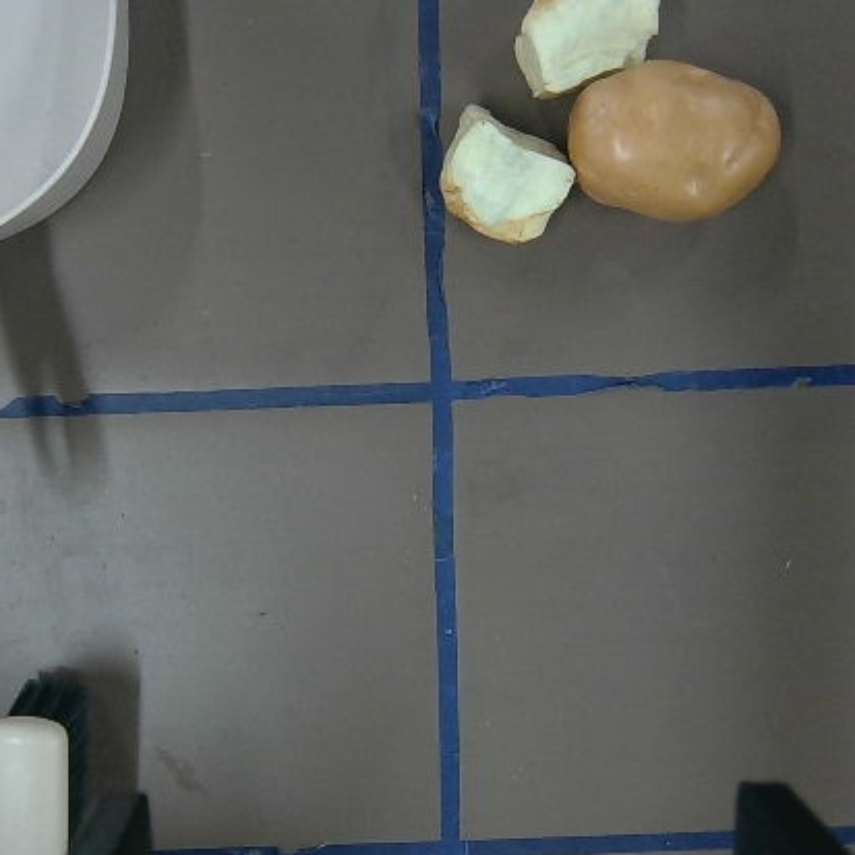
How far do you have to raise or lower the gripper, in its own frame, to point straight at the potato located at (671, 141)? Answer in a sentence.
It's 169 mm up.
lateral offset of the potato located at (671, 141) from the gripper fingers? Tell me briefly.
122 mm to the right, approximately.
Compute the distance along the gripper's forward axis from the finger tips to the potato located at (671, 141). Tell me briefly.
285 mm along the approach axis.
